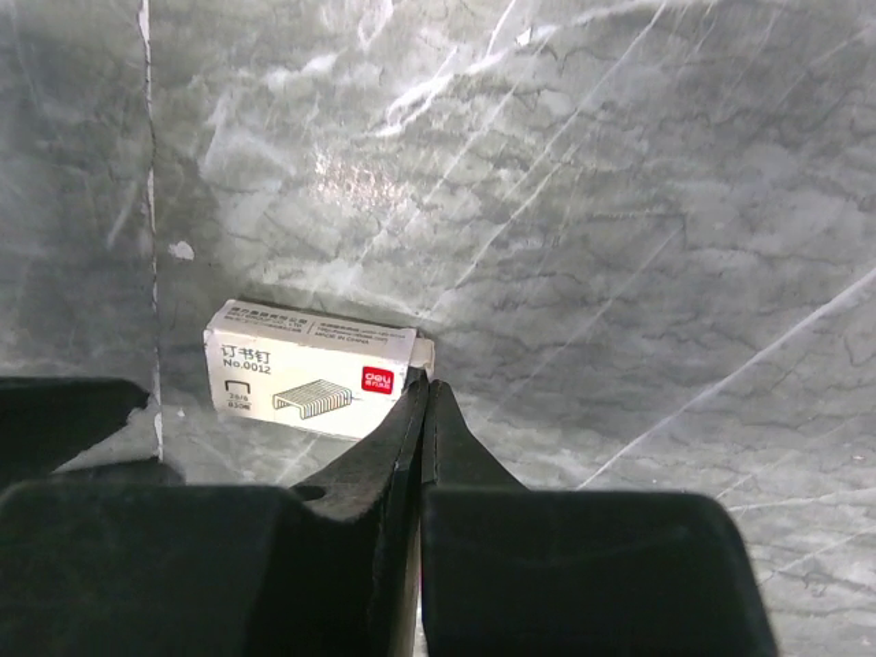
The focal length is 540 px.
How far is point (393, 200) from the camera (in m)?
0.13
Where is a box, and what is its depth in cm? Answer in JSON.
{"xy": [311, 372], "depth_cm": 14.3}
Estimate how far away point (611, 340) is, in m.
0.15
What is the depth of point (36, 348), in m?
0.17
